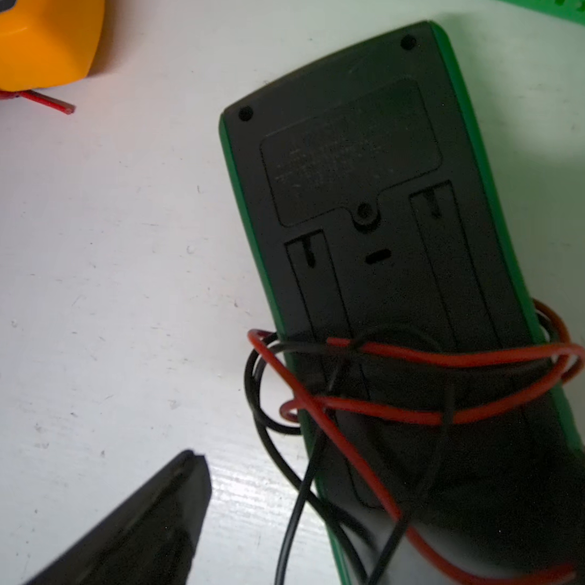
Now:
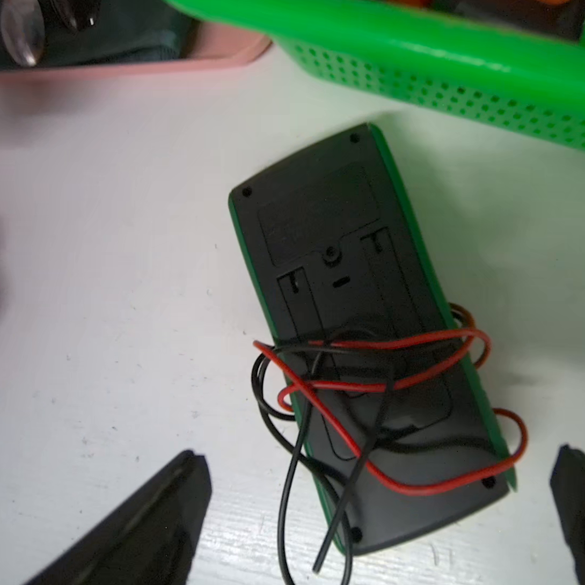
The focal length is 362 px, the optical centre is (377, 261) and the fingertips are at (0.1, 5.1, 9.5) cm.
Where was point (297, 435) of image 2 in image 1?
[305, 466]
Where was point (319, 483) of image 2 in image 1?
[333, 537]
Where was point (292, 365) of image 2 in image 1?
[302, 373]
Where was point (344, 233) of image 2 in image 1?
[386, 185]
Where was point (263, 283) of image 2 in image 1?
[265, 249]
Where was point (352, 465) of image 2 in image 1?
[385, 530]
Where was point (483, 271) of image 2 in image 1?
[562, 239]
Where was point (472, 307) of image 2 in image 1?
[556, 304]
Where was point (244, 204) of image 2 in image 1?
[241, 131]
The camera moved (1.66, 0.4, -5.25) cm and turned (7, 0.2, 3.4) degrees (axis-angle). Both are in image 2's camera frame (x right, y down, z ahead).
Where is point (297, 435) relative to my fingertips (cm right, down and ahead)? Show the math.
In image 1: (305, 466)
Lens distortion: small
Corrected for the turn = (305, 466) rotated by (-7, -0.2, -3.4) degrees = (312, 534)
Shift in y = 534 - 435 = 99 px
Pixels from centre = 534 - 261 = 273 px
Depth = (focal length × move down - pixels from centre × move ahead) / shift = (362 × 0.4 - 273 × (-5.25)) / 99 = (144.8 - (-1433.25)) / 99 = 1578.05 / 99 = 15.9 cm
Right of the camera ≈ -3.5 cm
Down from the camera ≈ 7.2 cm
Offset = (right, down, depth) - fingertips = (-3.5, 7.2, 15.9) - (0.1, 5.1, 9.5) = (-3.6, 2.1, 6.4) cm
Would the fingertips close on that exact spot? no
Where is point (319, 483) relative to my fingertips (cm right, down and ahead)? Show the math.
In image 1: (333, 537)
Lens distortion: small
Corrected for the turn = (333, 537) rotated by (-7, -0.2, -3.4) degrees = (346, 617)
Shift in y = 617 - 483 = 134 px
Pixels from centre = 617 - 261 = 356 px
Depth = (focal length × move down - pixels from centre × move ahead) / shift = (362 × 0.4 - 356 × (-5.25)) / 134 = (144.8 - (-1869)) / 134 = 2013.8 / 134 = 15.0 cm
Right of the camera ≈ -2.4 cm
Down from the camera ≈ 8.6 cm
Offset = (right, down, depth) - fingertips = (-2.4, 8.6, 15.0) - (0.1, 5.1, 9.5) = (-2.5, 3.5, 5.5) cm
Would the fingertips close on that exact spot? no
